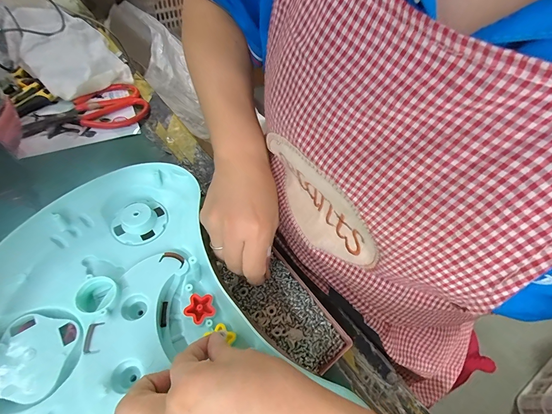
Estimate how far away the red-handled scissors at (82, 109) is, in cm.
42.6
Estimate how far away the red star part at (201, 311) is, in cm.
25.2
